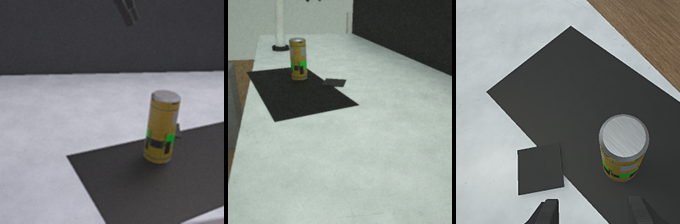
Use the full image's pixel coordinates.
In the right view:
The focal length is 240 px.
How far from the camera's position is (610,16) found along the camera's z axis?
174.7 centimetres

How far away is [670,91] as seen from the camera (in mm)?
401

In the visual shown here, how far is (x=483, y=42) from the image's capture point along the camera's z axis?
20.69 inches

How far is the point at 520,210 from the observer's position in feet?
1.193

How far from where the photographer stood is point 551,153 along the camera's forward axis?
38.6cm

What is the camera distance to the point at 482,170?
401 mm

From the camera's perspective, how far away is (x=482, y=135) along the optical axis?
428mm
